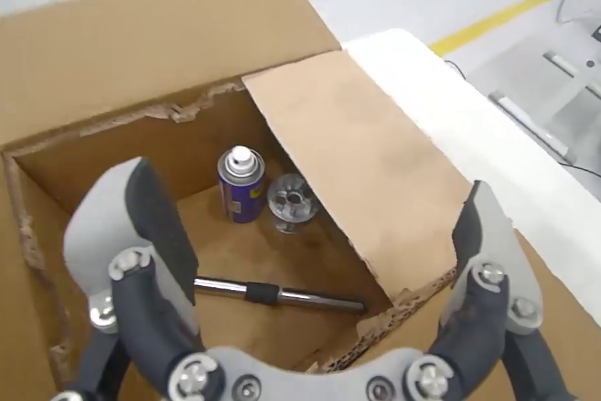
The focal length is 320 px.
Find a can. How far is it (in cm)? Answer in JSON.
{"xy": [242, 187], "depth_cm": 29.8}
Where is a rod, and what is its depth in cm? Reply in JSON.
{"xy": [279, 294], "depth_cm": 31.8}
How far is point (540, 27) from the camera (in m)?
2.084
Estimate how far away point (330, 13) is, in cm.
174.6
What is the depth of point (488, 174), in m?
0.501
